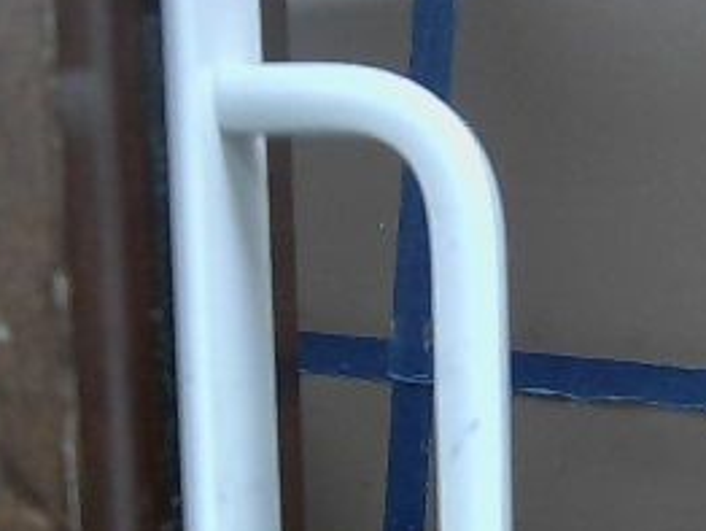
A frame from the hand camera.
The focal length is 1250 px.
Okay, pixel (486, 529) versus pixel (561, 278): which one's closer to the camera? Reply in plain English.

It looks like pixel (486, 529) is nearer.

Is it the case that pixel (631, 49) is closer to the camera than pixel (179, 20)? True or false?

false

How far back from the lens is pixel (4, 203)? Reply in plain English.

It's 11.6 cm away.

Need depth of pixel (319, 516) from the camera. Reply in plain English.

29.5 cm or so.

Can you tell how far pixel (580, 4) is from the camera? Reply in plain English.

I'd say 27.3 cm.

